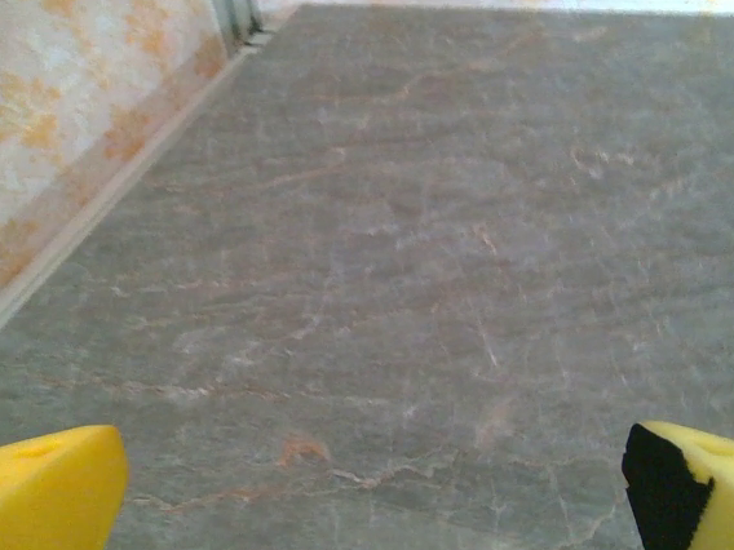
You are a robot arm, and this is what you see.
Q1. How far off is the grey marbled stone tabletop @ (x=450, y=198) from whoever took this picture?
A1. About 28.9 centimetres from the camera.

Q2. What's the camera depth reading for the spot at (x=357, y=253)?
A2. Looks like 26.6 centimetres.

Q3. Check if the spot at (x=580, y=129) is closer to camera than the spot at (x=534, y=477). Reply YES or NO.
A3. NO

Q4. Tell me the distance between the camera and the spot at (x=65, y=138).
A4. 36.6 centimetres from the camera.

